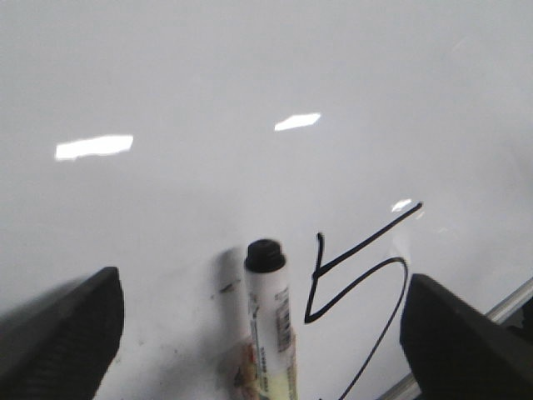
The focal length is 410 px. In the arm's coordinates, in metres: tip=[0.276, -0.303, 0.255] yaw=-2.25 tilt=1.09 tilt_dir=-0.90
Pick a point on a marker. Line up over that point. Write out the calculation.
Marker: at (271, 317)
Spot straight below the gripper: (189, 369)
Offset right in the picture ≈ 0.023 m
Offset up in the picture ≈ 0.015 m
Picture right, in the arm's axes = (cos(yaw), sin(yaw)) = (cos(-2.25), sin(-2.25)) = (-0.628, -0.778)
Picture up, in the arm's axes = (-sin(yaw), cos(yaw)) = (0.778, -0.628)
Move = offset right × picture right + offset up × picture up = 0.023 × (-0.628, -0.778) + 0.015 × (0.778, -0.628) = (-0.003, -0.027) m
Target = tip + move = (0.276, -0.303) + (-0.003, -0.027) = (0.273, -0.330) m
Distance to move = √((-0.003)² + (-0.027)²) = 0.027 m
Already lined up (within 0.02 m)? 0.027 ≥ 0.02, so no
